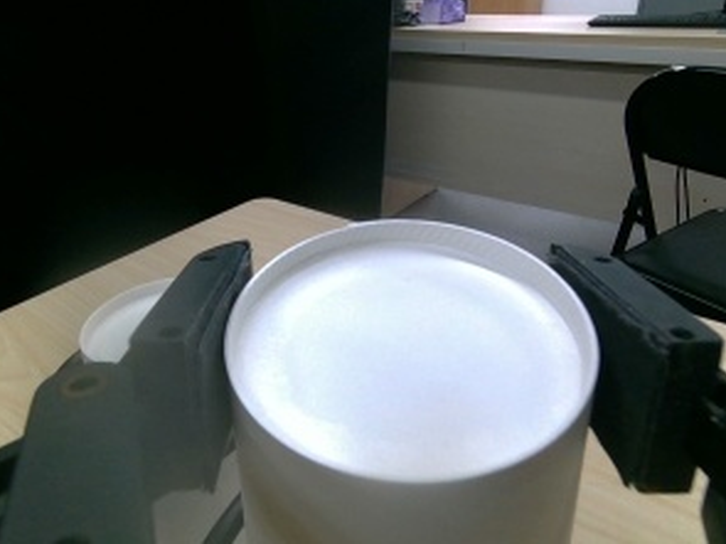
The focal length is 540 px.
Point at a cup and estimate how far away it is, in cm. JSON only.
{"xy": [412, 343], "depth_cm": 8.2}
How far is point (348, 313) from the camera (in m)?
0.088
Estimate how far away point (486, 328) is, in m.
0.084
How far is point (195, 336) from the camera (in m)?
0.073
